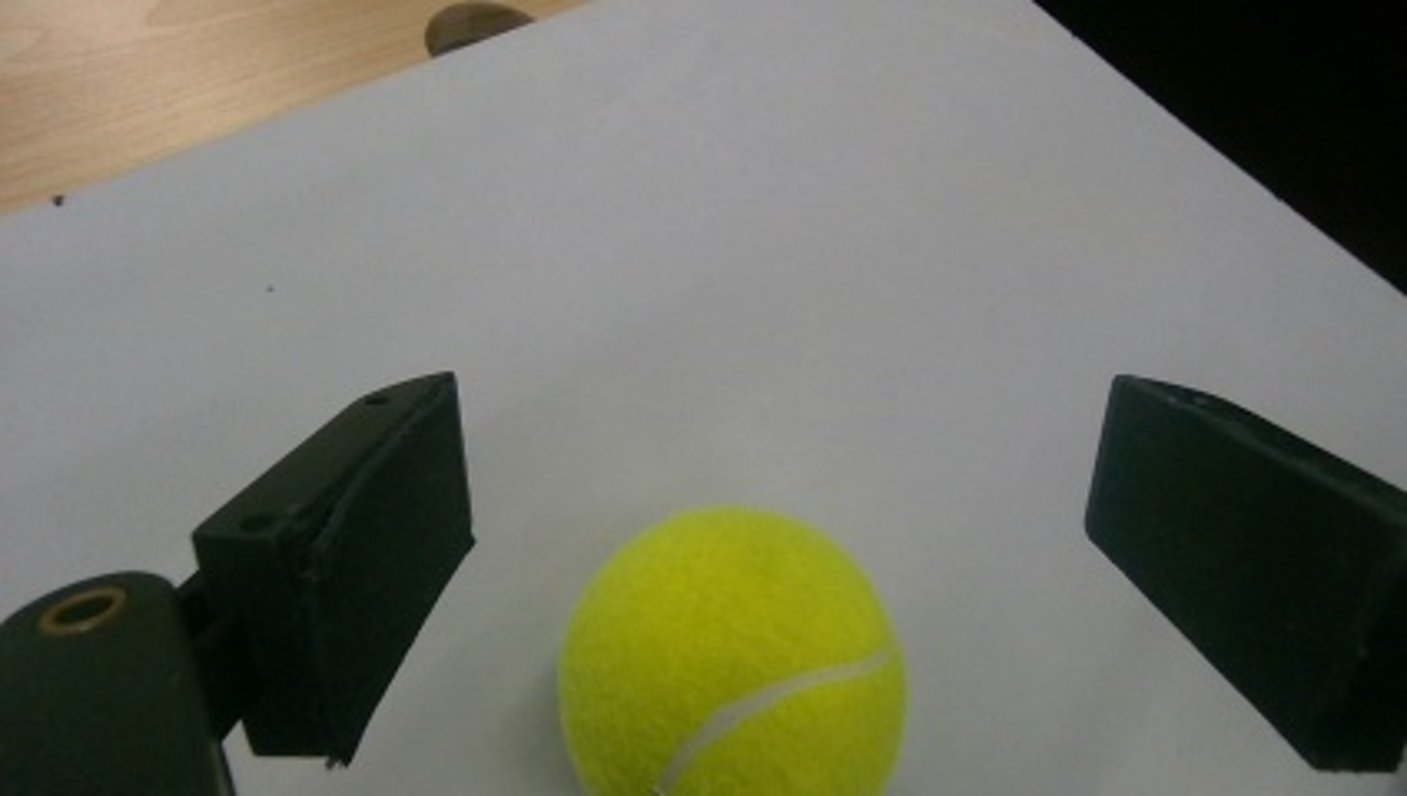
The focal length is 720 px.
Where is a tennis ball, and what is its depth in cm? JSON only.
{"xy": [735, 655], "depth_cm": 11.5}
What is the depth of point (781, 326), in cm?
22.6
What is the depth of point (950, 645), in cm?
19.3
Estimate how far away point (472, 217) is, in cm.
21.5
